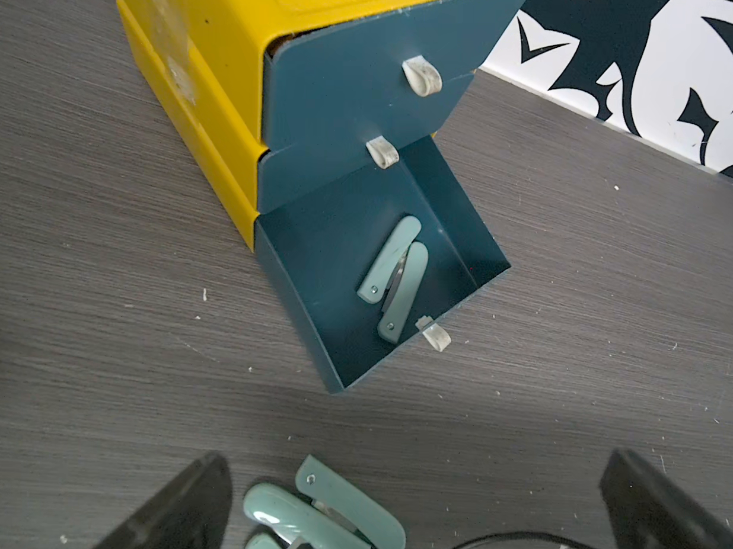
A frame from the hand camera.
Should you shift left or right to be lined up with the open bottom drawer at (472,242)?
Right.
